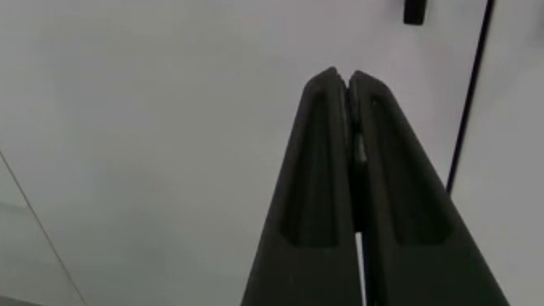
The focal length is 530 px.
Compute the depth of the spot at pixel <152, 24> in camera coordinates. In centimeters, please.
32.2
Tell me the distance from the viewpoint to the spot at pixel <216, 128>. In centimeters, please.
37.5
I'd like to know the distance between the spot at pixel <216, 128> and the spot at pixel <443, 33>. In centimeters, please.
17.2
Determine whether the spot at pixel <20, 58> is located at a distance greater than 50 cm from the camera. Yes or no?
no
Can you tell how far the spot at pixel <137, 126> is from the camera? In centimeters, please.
39.5
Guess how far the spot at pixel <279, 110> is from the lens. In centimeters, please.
34.9
